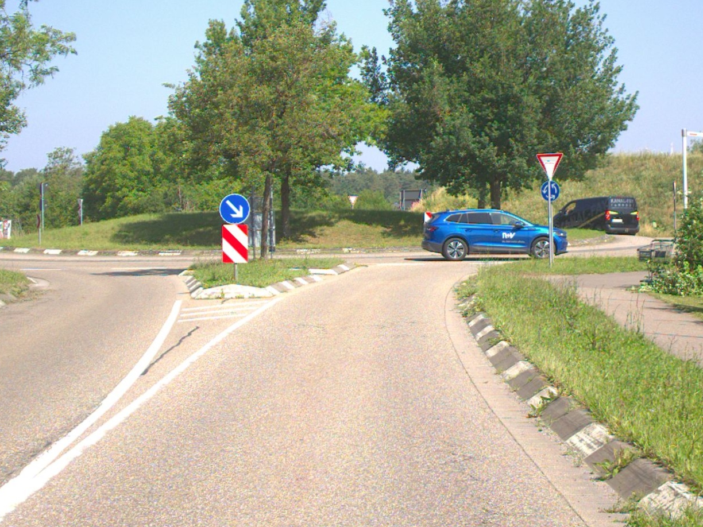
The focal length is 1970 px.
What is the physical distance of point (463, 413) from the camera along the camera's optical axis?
1550 cm

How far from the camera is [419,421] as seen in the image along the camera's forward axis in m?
14.7

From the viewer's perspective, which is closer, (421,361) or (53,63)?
(421,361)

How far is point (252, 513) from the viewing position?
998cm

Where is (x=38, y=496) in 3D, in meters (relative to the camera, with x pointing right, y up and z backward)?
(-1.68, -1.24, -10.57)

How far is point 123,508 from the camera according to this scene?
10150 mm

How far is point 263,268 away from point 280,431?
31953 millimetres

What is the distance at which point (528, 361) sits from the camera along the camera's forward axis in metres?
19.6

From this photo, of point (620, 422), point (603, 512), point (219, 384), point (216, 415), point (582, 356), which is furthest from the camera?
point (582, 356)

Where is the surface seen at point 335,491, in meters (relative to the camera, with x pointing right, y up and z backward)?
(-0.09, -1.24, -10.76)

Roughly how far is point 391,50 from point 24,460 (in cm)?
6177

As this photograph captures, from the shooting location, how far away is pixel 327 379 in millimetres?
18604

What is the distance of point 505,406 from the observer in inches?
631

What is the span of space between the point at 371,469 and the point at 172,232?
59.5 m

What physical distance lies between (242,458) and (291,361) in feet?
26.7

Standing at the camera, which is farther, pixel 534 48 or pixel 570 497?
pixel 534 48

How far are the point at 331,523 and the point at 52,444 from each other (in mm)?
3794

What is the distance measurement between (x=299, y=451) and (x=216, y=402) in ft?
11.6

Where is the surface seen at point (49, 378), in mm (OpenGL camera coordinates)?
(-2859, -1079, -18663)

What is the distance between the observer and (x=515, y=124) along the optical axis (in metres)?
68.9

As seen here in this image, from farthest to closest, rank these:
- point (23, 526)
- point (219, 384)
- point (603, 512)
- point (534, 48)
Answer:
1. point (534, 48)
2. point (219, 384)
3. point (603, 512)
4. point (23, 526)

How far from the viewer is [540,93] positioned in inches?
2703

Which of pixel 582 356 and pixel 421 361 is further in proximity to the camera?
pixel 421 361
